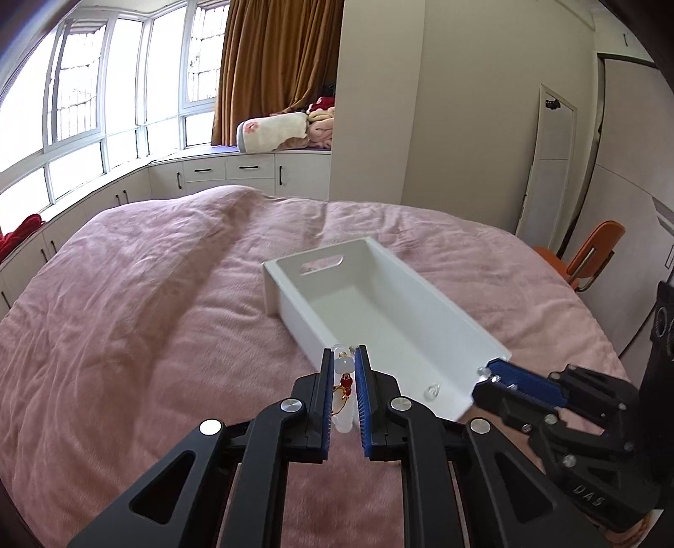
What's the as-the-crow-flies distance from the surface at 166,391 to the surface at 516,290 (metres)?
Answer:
0.680
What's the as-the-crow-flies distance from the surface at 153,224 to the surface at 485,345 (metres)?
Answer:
0.819
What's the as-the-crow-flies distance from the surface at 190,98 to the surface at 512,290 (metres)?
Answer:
2.741
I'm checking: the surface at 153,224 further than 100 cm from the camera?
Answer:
no
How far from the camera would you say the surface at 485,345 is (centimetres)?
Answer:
27.3
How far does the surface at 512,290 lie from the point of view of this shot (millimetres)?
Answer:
494
